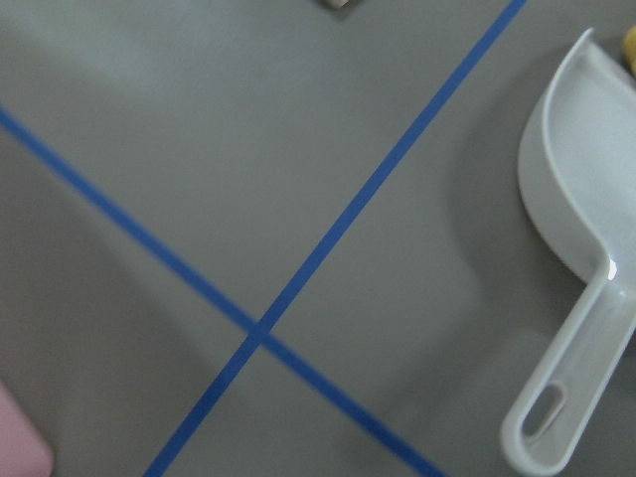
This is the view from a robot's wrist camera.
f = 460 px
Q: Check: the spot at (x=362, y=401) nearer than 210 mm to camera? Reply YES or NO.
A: NO
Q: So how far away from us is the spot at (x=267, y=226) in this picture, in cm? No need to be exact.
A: 33 cm
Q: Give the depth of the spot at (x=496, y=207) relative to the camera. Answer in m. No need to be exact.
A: 0.34 m
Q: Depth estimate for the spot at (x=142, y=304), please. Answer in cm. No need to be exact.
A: 32 cm
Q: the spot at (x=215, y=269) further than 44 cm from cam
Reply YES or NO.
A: NO
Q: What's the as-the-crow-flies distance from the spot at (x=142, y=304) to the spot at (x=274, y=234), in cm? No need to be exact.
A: 10 cm
